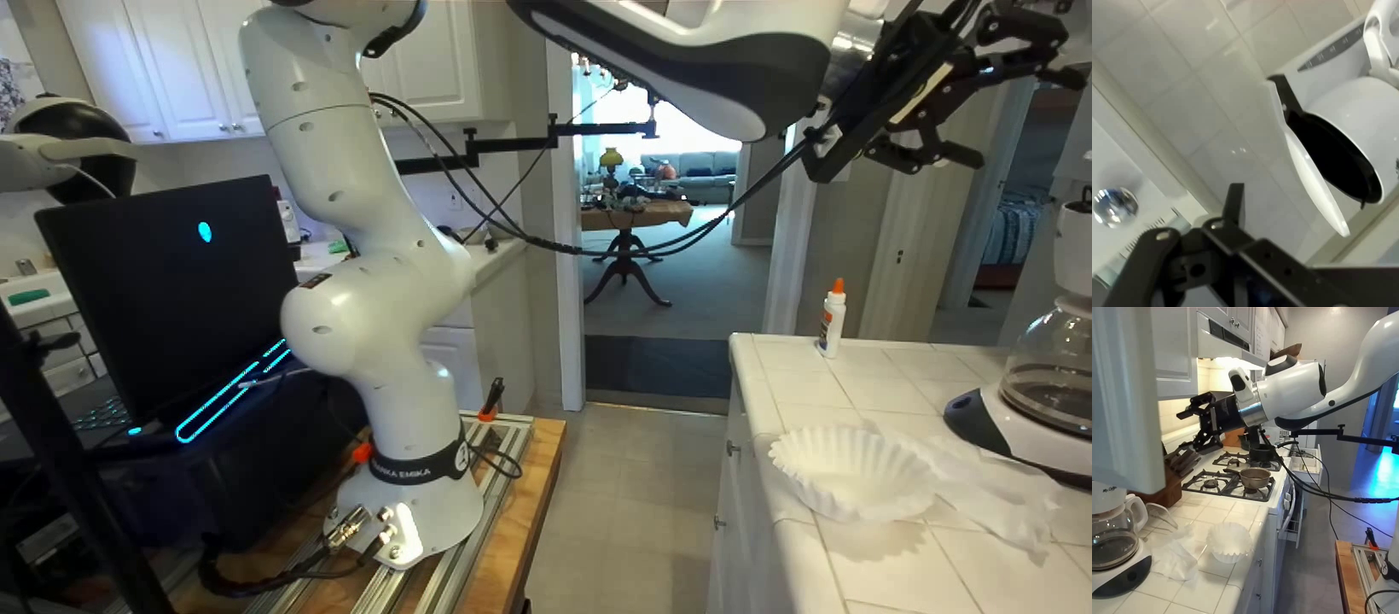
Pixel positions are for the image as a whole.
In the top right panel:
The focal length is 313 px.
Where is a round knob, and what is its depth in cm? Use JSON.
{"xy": [1115, 207], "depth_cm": 23.8}
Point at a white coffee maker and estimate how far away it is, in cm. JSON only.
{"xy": [1370, 123], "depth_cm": 32.8}
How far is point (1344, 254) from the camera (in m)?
0.728
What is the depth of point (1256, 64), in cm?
59.2
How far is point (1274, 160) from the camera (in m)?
0.635
